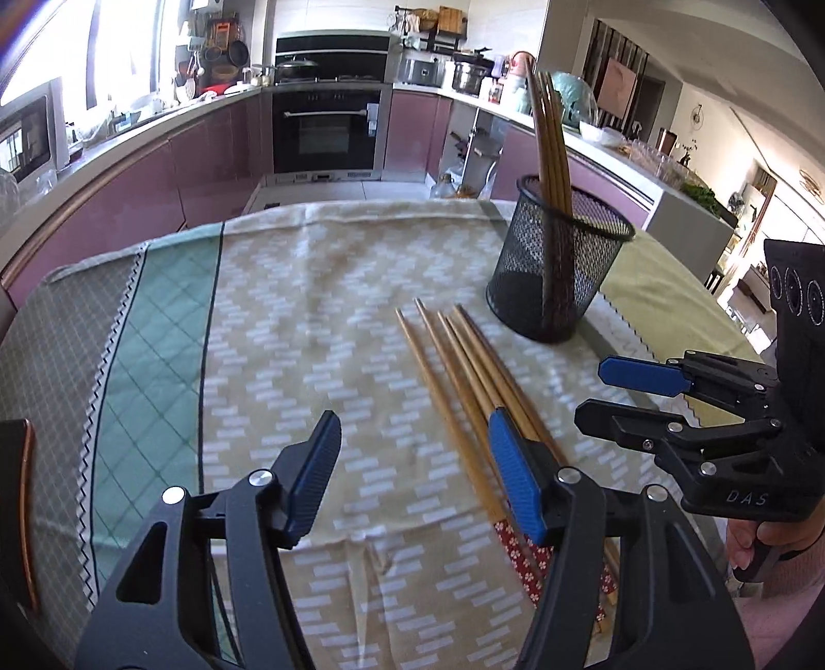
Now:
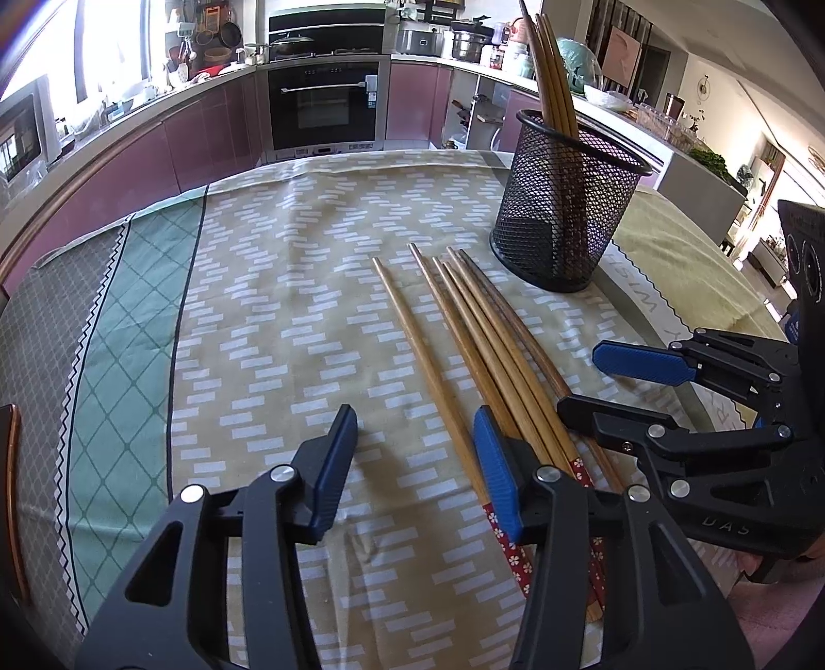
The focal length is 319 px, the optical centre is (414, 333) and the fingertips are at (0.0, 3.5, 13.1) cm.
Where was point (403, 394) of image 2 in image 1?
[411, 436]
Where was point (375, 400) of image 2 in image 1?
[388, 440]
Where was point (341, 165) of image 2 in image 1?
[351, 213]
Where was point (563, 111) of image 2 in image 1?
[559, 182]
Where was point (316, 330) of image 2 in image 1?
[334, 377]
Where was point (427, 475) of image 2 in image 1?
[432, 503]
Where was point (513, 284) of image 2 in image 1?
[505, 337]
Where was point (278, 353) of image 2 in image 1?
[302, 397]
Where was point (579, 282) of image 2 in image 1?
[565, 333]
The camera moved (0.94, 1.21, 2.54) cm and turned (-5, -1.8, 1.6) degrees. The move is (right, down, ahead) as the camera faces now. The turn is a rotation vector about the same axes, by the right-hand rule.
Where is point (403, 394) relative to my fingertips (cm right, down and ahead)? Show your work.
Match in image 1: (411, 436)
Lens distortion: small
Corrected for the turn = (411, 436) rotated by (5, 1.8, -1.6) degrees = (423, 406)
Disparity in x = 423 - 403 = 20 px
Pixels from centre = 423 - 414 = 9 px
Depth = (focal length * move right - pixels from centre * move ahead) / disparity = (319 * 0.94 - 9 * 2.54) / 20 = (299.86 - 22.86) / 20 = 277 / 20 = 13.8 cm
Right of the camera = (x - centre x) * depth / focal length = (403 - 414) * 13.8 / 319 = -0.5 cm
Down from the camera = (y - centre y) * depth / focal length = (394 - 333) * 13.8 / 319 = 2.6 cm
From the fingertips = (right, down, depth) - fingertips = (-0.5, 2.6, 13.8) - (0.0, 3.5, 13.1) = (-0.5, -0.9, 0.7) cm
Between the fingers? maybe
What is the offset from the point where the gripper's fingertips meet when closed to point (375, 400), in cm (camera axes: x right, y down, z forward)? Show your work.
Match in image 1: (388, 440)
Lens distortion: small
Corrected for the turn = (388, 440) rotated by (5, 1.8, -1.6) degrees = (401, 410)
Disparity in x = 401 - 375 = 26 px
Pixels from centre = 401 - 414 = -13 px
Depth = (focal length * move right - pixels from centre * move ahead) / disparity = (319 * 0.94 - (-13) * 2.54) / 26 = (299.86 - (-33.02)) / 26 = 332.88 / 26 = 12.8 cm
Right of the camera = (x - centre x) * depth / focal length = (375 - 414) * 12.8 / 319 = -1.6 cm
Down from the camera = (y - centre y) * depth / focal length = (400 - 333) * 12.8 / 319 = 2.7 cm
From the fingertips = (right, down, depth) - fingertips = (-1.6, 2.7, 12.8) - (0.0, 3.5, 13.1) = (-1.6, -0.8, -0.3) cm
Between the fingers? yes
